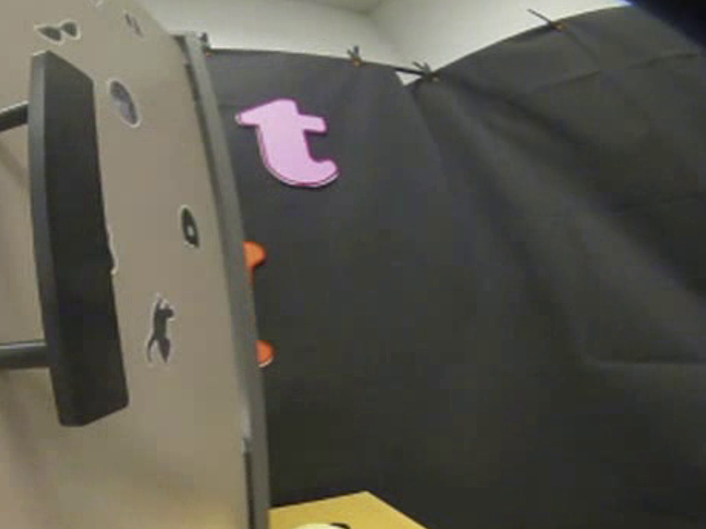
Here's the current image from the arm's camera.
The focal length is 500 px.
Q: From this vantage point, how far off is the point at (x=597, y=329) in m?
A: 0.95 m
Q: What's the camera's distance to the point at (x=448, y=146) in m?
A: 1.23 m
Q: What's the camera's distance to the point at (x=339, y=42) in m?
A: 1.44 m
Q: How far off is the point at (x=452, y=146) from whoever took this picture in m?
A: 1.22 m
